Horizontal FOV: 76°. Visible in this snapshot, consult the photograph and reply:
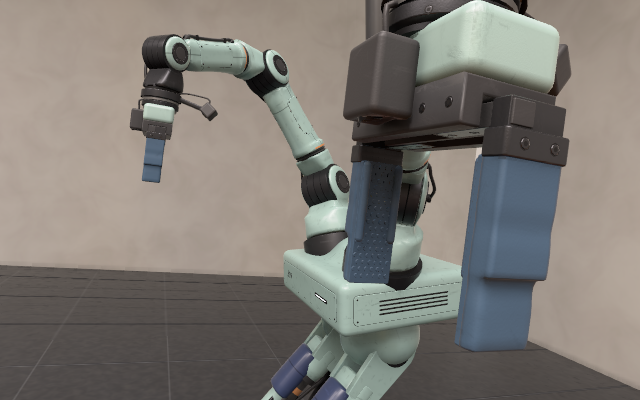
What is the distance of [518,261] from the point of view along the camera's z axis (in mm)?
151

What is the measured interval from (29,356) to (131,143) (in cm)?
244.8

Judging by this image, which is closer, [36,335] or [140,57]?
[36,335]

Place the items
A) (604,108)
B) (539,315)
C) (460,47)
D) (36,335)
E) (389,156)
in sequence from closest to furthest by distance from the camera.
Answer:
1. (460,47)
2. (389,156)
3. (36,335)
4. (604,108)
5. (539,315)

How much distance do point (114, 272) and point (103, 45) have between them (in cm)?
218.1

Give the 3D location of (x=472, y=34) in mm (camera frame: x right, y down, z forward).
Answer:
(58, -63, 156)

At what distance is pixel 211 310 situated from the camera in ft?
10.37

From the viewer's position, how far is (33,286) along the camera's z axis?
126.63 inches

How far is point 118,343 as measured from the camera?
7.694ft

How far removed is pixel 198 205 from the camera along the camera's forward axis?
4.33 metres

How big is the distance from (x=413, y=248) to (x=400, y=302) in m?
0.10

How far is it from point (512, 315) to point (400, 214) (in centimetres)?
57.5

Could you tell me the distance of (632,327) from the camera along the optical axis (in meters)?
2.68

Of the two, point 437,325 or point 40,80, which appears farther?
point 40,80

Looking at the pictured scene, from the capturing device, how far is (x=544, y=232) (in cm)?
15.6

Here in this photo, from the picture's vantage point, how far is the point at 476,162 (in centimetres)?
16.0

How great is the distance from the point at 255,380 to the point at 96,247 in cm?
269.1

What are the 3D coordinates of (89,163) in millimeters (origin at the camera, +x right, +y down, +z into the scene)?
(-2210, -350, 3942)

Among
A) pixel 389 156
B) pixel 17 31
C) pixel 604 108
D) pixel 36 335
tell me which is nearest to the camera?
pixel 389 156

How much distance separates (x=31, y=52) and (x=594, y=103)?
4758 mm

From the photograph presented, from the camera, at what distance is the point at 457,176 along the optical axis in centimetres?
551.8

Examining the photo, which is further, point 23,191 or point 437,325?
point 23,191

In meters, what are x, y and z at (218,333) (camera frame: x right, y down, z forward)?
(-0.665, 0.875, 2.694)
